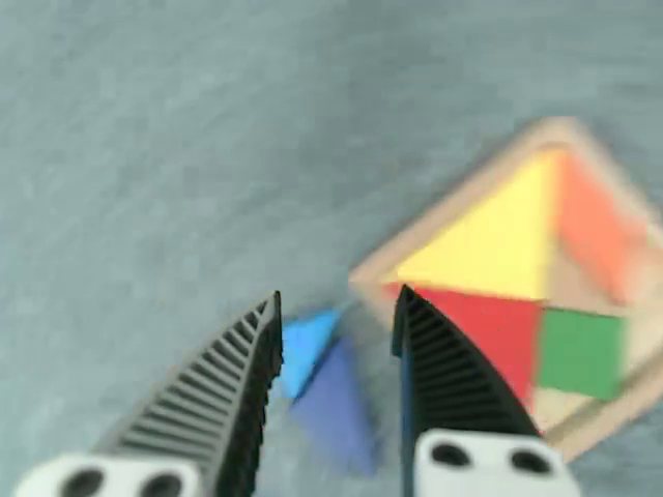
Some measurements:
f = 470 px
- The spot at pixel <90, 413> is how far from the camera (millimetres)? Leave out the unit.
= 221
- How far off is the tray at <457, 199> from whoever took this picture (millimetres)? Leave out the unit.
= 203
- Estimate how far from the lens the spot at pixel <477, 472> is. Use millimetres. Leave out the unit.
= 70
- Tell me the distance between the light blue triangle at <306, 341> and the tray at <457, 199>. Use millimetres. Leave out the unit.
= 90
